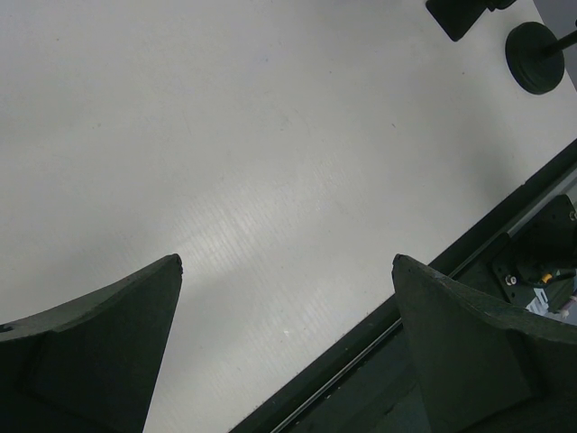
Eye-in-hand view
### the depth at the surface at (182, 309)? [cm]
I'd say 32.4 centimetres.

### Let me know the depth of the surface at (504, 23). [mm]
Somewhere near 537 millimetres.

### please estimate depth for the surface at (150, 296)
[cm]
Roughly 11.6 centimetres from the viewpoint.

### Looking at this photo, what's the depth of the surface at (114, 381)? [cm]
Maybe 9.3 centimetres.

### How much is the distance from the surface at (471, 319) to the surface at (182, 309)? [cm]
About 28.5 centimetres.

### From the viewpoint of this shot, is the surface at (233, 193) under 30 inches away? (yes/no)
yes

